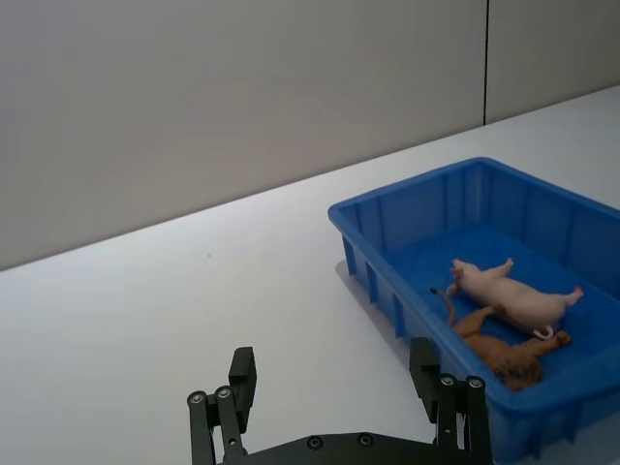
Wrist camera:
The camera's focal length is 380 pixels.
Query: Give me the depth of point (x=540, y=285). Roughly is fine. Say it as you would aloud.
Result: Three hundred fourteen millimetres.
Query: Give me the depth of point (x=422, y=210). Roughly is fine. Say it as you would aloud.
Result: Three hundred eighty-three millimetres.
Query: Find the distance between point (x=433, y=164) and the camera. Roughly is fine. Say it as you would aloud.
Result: Five hundred sixty-eight millimetres.
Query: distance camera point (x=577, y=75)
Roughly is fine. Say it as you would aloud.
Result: Six hundred eighty millimetres.
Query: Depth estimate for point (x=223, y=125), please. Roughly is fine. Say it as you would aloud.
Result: Five hundred forty-four millimetres.
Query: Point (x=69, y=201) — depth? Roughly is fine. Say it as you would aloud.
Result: Five hundred twenty-three millimetres.
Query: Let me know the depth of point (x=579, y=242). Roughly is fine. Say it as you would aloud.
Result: Three hundred one millimetres.
